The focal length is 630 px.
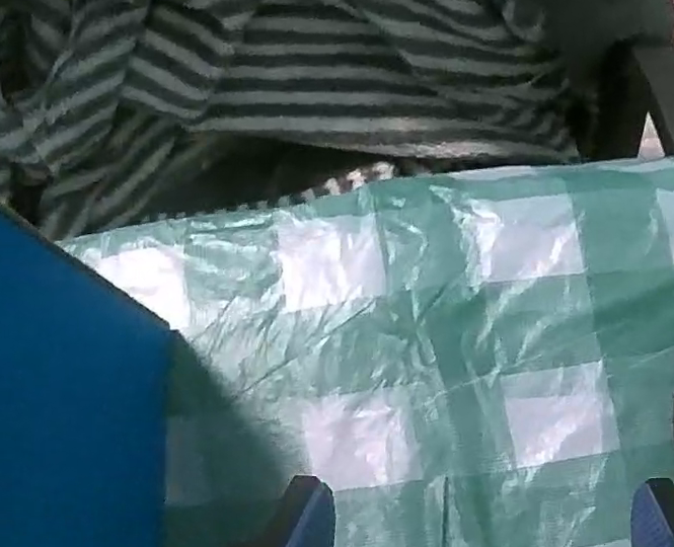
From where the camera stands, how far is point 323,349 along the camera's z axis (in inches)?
7.93

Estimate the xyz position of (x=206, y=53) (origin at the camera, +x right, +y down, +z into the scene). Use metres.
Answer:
(-0.086, -0.136, 0.368)

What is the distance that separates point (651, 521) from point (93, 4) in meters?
0.397

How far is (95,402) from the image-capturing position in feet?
0.497

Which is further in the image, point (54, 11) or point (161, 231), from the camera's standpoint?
point (54, 11)

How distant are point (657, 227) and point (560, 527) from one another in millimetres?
111

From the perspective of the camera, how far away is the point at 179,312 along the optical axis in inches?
8.34

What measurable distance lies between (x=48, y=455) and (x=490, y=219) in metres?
0.156

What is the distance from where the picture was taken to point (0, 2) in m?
0.309

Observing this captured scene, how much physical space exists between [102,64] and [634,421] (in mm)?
358

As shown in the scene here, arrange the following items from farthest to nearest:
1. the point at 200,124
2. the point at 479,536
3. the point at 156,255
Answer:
the point at 200,124 → the point at 156,255 → the point at 479,536

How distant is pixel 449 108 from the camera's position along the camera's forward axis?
1.372 ft

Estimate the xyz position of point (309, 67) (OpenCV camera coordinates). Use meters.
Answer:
(-0.022, -0.132, 0.388)

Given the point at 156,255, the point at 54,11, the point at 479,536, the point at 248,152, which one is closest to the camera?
the point at 479,536

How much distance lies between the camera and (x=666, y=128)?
28.9 cm

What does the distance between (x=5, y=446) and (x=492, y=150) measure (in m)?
0.387

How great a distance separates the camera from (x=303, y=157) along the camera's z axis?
0.446 meters

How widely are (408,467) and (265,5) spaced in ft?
0.968

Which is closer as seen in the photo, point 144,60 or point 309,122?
point 144,60

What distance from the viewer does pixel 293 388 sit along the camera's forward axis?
19.9 centimetres

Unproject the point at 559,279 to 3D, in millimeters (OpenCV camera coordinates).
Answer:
(74, 1, 199)

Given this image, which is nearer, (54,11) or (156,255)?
(156,255)

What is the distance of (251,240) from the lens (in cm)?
21.6
